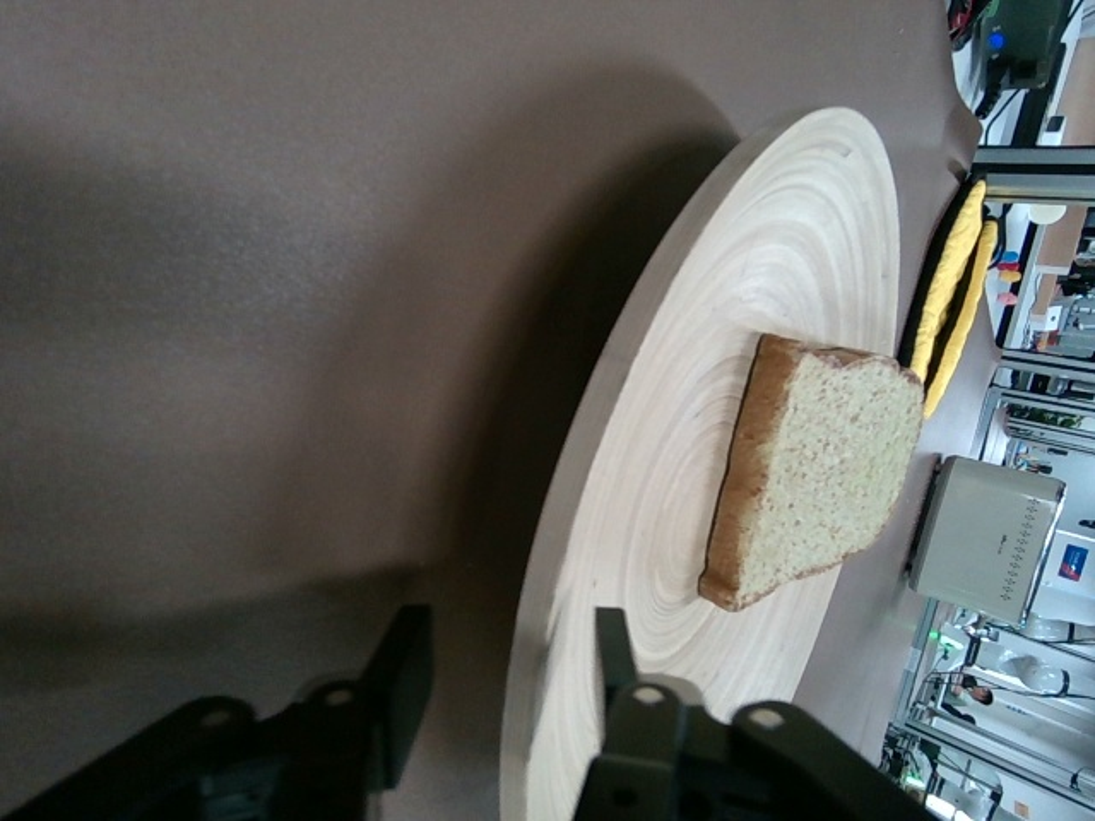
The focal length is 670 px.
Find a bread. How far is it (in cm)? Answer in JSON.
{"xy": [827, 431], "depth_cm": 29.4}
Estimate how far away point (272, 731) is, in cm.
11.4
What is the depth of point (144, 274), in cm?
10.4
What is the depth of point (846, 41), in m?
0.322
